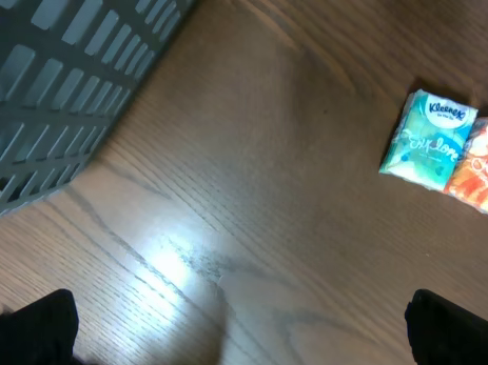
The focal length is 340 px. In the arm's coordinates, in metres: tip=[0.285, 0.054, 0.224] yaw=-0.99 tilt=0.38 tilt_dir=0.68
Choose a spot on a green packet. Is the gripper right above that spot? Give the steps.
Green packet: pixel (424, 154)
Spot straight below the gripper: (246, 206)
Error right in the image ≈ 0.148 m
Error up in the image ≈ 0.051 m
Image right, in the arm's axes = (cos(yaw), sin(yaw)) = (cos(-0.99), sin(-0.99)) = (0.549, -0.836)
Image up, in the arm's axes = (-sin(yaw), cos(yaw)) = (0.836, 0.549)
Move = error right × image right + error up × image up = 0.148 × (0.549, -0.836) + 0.051 × (0.836, 0.549) = (0.124, -0.096) m
Target = tip + move = (0.285, 0.054) + (0.124, -0.096) = (0.409, -0.042) m
Length of the move = √(0.124² + (-0.096)²) = 0.157 m
Lined up (within 0.02 m)? 0.157 ≥ 0.02, so no
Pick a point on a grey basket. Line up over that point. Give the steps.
Grey basket: pixel (23, 69)
Spot straight below the gripper: (246, 206)
Error right in the image ≈ -0.097 m
Error up in the image ≈ 0.082 m
Image right, in the arm's axes = (cos(yaw), sin(yaw)) = (cos(-0.99), sin(-0.99)) = (0.549, -0.836)
Image up, in the arm's axes = (-sin(yaw), cos(yaw)) = (0.836, 0.549)
Move = error right × image right + error up × image up = -0.097 × (0.549, -0.836) + 0.082 × (0.836, 0.549) = (0.015, 0.126) m
Target = tip + move = (0.285, 0.054) + (0.015, 0.126) = (0.300, 0.180) m
Length of the move = √(0.015² + 0.126²) = 0.127 m
Lined up before the move (within 0.02 m)? 0.127 ≥ 0.02, so no
